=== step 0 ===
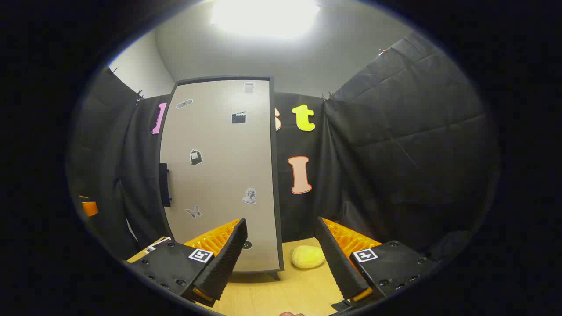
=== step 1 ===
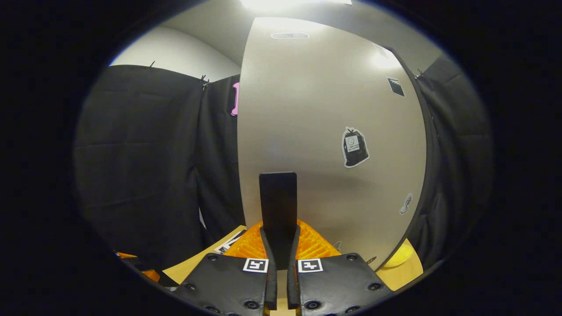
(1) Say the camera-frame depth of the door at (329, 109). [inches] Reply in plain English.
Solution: That's 5.6 inches.
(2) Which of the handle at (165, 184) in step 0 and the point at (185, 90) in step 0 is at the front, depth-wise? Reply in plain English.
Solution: That would be the handle at (165, 184) in step 0.
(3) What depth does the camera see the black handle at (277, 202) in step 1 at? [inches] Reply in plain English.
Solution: I'd say 4.5 inches.
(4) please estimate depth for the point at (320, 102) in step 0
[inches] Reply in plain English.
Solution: That's 43.3 inches.
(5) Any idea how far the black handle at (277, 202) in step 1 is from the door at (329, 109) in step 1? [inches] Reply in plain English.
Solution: It comes to 4.8 inches.
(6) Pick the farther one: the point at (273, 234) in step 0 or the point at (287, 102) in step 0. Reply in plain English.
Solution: Looks like the point at (287, 102) in step 0.
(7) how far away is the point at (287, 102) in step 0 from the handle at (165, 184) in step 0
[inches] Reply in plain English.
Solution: I'd say 51.5 inches.
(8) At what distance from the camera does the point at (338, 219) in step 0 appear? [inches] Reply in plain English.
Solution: The point at (338, 219) in step 0 sits about 35.3 inches away.
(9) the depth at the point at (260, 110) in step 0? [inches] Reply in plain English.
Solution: I'd estimate 16.3 inches.
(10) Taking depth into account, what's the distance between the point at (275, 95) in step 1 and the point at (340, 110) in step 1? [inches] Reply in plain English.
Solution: The distance is about 3.0 inches.
